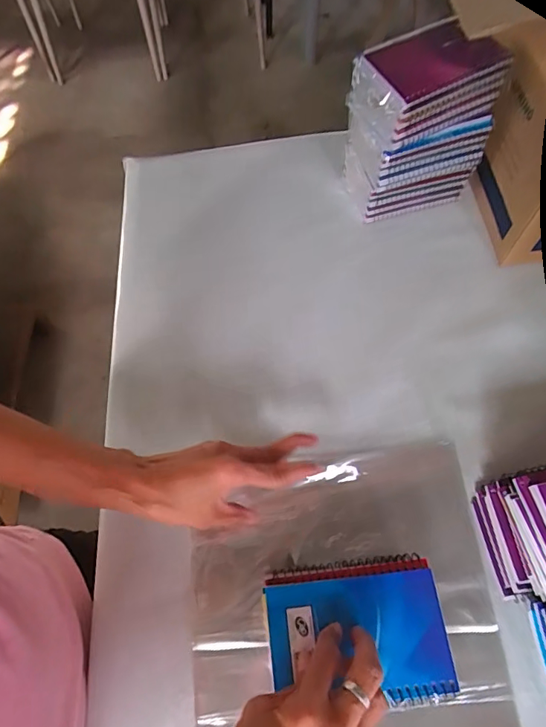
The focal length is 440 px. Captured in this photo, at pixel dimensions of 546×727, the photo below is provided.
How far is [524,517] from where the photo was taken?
0.355m

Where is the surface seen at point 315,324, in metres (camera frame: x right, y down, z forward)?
(0.052, -0.048, 0.541)

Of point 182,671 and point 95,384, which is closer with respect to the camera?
point 182,671

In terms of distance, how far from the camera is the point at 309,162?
0.677m

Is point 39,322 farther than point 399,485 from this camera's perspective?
Yes

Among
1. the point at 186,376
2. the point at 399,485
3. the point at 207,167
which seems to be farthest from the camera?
the point at 207,167

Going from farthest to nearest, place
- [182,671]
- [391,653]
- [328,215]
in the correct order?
[328,215] > [182,671] > [391,653]

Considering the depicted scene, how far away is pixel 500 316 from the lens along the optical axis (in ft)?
1.738

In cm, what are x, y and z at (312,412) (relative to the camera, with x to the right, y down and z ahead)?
(4.2, 5.2, 47.1)

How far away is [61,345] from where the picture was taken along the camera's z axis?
56.18 inches

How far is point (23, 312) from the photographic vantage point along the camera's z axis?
1.475 meters

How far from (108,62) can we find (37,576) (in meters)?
2.574

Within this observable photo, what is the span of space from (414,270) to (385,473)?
0.884 ft

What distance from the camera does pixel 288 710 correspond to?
25.6 cm

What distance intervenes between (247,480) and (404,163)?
0.403 meters

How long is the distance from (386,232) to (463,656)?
1.557 ft

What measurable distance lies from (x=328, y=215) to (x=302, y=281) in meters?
0.112

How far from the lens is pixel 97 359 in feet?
4.544

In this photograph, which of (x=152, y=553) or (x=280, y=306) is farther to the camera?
(x=280, y=306)

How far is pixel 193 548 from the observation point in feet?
1.388

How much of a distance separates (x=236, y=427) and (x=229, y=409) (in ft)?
0.072

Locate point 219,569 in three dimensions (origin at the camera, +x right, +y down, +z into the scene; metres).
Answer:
(-0.051, 0.196, 0.421)

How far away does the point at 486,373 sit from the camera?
0.494 m
